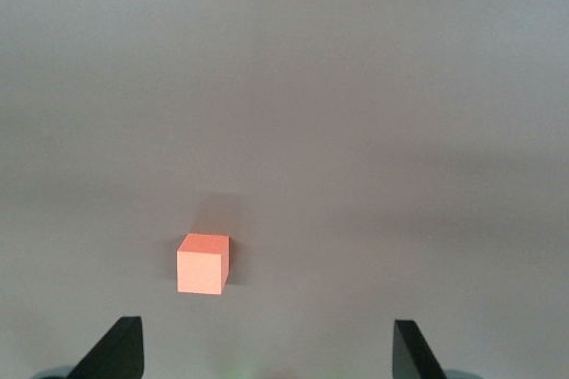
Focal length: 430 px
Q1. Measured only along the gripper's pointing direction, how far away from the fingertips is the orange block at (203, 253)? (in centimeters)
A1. 40.8cm

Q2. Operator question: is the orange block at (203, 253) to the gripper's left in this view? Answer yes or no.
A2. yes

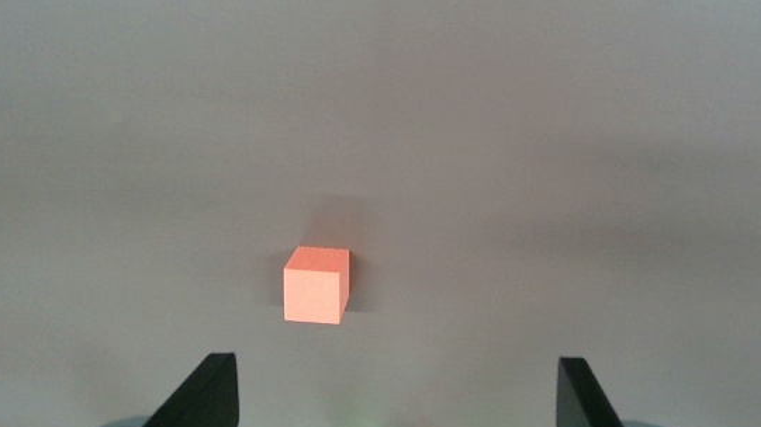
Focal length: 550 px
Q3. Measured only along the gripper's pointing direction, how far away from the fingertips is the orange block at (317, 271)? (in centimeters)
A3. 41.1cm

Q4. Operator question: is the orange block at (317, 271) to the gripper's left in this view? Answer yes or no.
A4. yes

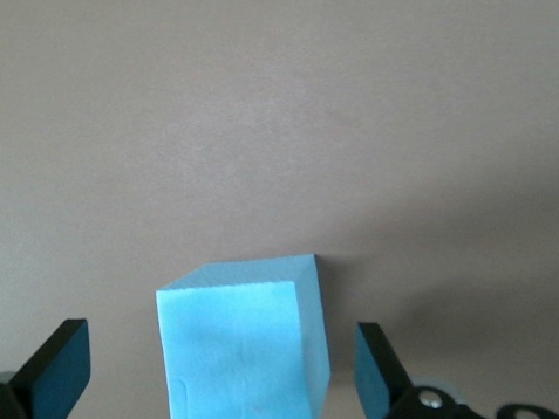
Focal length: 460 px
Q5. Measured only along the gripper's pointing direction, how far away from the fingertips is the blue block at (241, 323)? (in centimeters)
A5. 0.6cm

